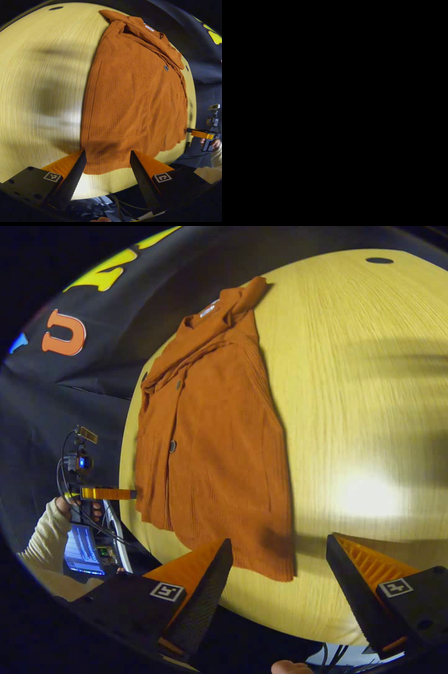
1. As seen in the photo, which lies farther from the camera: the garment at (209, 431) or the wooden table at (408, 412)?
The garment
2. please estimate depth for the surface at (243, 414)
8.0 inches
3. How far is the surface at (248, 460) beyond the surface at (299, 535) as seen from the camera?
1.8 inches
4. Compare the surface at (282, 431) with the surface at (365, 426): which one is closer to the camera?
The surface at (365, 426)
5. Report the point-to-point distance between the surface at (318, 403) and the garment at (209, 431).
5.5 inches
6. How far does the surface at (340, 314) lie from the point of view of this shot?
5.3 inches
